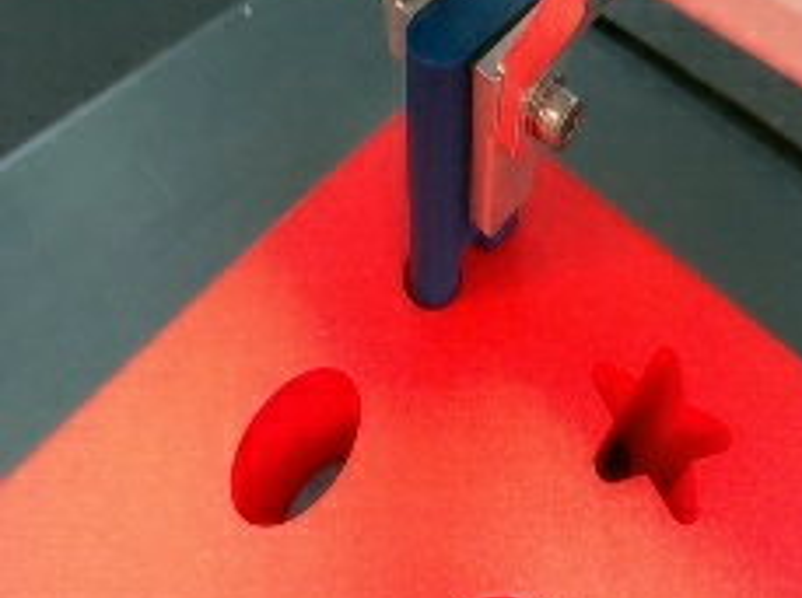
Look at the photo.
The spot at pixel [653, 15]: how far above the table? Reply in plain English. It's 1.9 centimeters up.
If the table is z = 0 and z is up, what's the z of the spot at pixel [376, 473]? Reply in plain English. Its height is 4.9 centimeters.
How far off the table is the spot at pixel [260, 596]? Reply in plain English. It's 4.9 centimeters up.
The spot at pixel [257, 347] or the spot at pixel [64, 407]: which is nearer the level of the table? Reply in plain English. The spot at pixel [64, 407] is lower.
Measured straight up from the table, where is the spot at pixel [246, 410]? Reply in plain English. It's 4.9 centimeters up.
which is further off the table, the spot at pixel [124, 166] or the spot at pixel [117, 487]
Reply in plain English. The spot at pixel [117, 487] is higher.
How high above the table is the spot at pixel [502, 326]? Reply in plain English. Its height is 4.9 centimeters.
